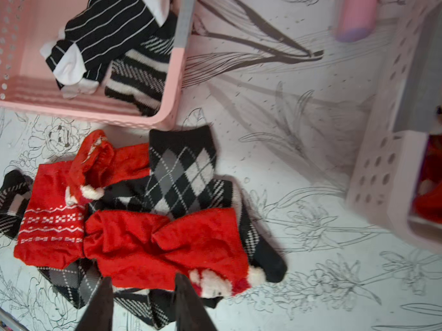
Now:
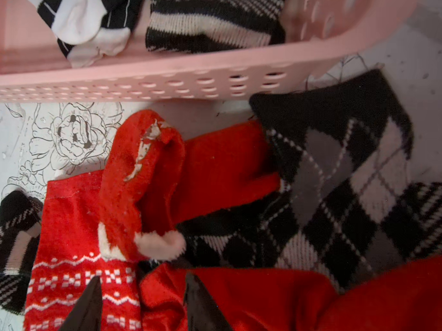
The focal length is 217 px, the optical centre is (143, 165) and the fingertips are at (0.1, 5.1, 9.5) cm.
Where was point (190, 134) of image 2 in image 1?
[119, 145]
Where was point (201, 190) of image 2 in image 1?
[116, 172]
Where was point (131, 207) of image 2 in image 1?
[81, 174]
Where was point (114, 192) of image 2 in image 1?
[75, 169]
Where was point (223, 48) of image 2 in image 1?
[139, 104]
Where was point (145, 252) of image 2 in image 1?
[85, 195]
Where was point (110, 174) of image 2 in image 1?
[76, 161]
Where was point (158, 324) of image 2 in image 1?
[91, 239]
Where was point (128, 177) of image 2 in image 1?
[83, 161]
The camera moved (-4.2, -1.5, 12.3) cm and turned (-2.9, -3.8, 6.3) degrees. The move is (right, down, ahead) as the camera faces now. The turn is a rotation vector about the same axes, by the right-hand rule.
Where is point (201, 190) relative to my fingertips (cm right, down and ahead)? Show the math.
In image 1: (116, 172)
Lens distortion: small
Without the rotation = (116, 172) rotated by (2.9, 3.8, -6.3) degrees = (131, 163)
Shift in x = 131 - 201 = -70 px
Pixels from centre = 131 - 143 = -12 px
Depth = (focal length × move right - pixels from centre × move ahead) / shift = (217 × (-4.2) - (-12) × 12.3) / (-70) = (-911.4 - (-147.6)) / (-70) = -763.8 / (-70) = 10.9 cm
Right of the camera = (x - centre x) × depth / focal length = (201 - 143) × 10.9 / 217 = 2.9 cm
Down from the camera = (y - centre y) × depth / focal length = (190 - 165) × 10.9 / 217 = 1.3 cm
From the fingertips = (right, down, depth) - fingertips = (2.9, 1.3, 10.9) - (0.1, 5.1, 9.5) = (2.8, -3.8, 1.4) cm
Between the fingers? no
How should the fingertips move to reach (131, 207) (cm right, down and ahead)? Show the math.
In image 1: (81, 174)
Lens distortion: small
Without the rotation = (81, 174) rotated by (2.9, 3.8, -6.3) degrees = (97, 169)
Shift in y = 169 - 207 = -38 px
Pixels from centre = 169 - 165 = 4 px
Depth = (focal length × move down - pixels from centre × move ahead) / shift = (217 × (-1.5) - 4 × 12.3) / (-38) = (-325.5 - 49.2) / (-38) = -374.7 / (-38) = 9.9 cm
Right of the camera = (x - centre x) × depth / focal length = (131 - 143) × 9.9 / 217 = -0.5 cm
Down from the camera = (y - centre y) × depth / focal length = (207 - 165) × 9.9 / 217 = 1.9 cm
From the fingertips = (right, down, depth) - fingertips = (-0.5, 1.9, 9.9) - (0.1, 5.1, 9.5) = (-0.6, -3.2, 0.4) cm
Between the fingers? no
